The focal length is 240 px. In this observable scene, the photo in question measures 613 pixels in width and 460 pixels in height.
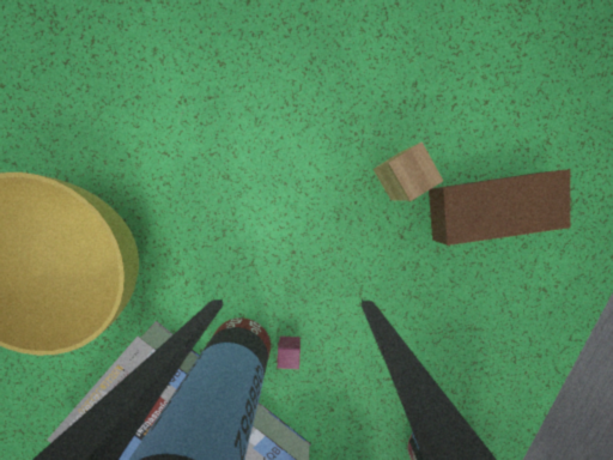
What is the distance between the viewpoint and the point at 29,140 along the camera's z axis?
0.655ft

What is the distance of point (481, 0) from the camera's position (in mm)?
186

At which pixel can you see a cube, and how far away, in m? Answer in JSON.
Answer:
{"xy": [289, 352], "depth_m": 0.204}

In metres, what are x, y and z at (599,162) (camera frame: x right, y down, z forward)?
(0.243, -0.056, 0.202)

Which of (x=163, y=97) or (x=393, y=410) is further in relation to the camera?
(x=393, y=410)

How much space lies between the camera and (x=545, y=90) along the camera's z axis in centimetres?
19.4

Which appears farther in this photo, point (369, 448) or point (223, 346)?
point (369, 448)

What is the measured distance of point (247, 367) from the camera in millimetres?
164

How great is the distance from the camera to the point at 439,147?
200 millimetres

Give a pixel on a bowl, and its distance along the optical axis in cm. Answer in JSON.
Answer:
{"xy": [60, 265], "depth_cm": 20.9}

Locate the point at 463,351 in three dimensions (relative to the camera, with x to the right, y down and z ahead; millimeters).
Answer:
(146, 113, 225)

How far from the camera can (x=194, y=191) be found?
205mm

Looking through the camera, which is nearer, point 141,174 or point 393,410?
point 141,174

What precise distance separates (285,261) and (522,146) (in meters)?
0.219

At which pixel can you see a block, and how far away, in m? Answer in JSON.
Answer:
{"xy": [408, 174], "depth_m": 0.165}

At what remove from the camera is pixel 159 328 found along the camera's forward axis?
0.219 metres

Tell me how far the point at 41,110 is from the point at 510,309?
1.423 ft

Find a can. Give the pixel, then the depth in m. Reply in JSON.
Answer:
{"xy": [213, 399], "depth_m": 0.130}

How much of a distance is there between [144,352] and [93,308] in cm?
5.7

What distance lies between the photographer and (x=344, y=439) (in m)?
0.238

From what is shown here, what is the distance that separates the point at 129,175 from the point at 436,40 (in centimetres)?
27.0
